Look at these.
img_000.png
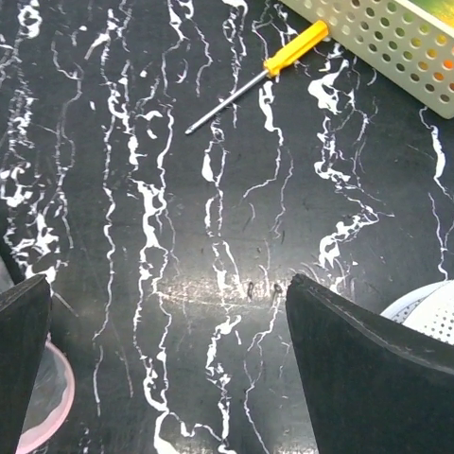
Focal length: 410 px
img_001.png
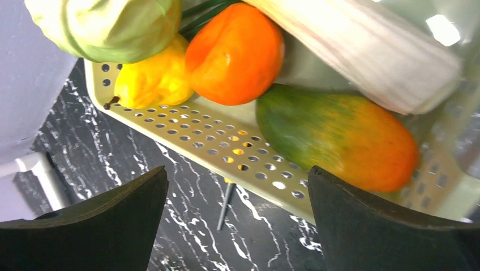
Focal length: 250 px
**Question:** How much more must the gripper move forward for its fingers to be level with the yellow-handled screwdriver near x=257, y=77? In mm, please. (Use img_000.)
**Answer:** about 277 millimeters

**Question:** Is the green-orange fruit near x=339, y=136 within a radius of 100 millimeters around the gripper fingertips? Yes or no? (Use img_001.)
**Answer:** yes

